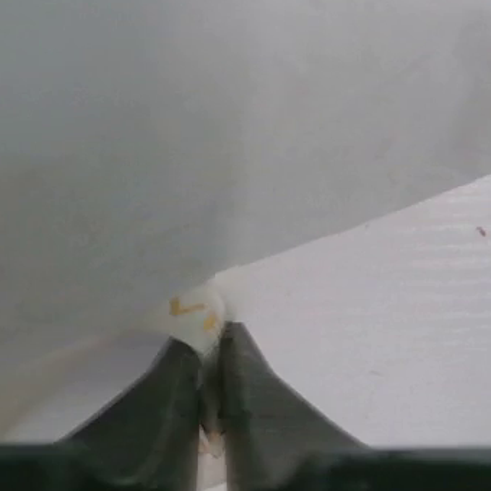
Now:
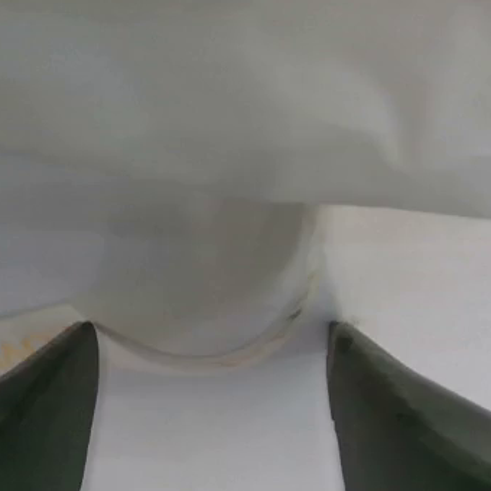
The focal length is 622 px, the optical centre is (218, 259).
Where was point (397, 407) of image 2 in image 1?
on the gripper
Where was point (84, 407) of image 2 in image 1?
on the gripper
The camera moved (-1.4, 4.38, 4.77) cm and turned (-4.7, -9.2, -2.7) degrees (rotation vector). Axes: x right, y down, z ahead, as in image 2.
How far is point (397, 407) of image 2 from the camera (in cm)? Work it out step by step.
Match in image 1: it moves with the camera, so can't triangulate
Depth: about 9.2 cm
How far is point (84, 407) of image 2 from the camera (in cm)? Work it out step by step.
Match in image 1: it moves with the camera, so can't triangulate
Depth: about 13.0 cm
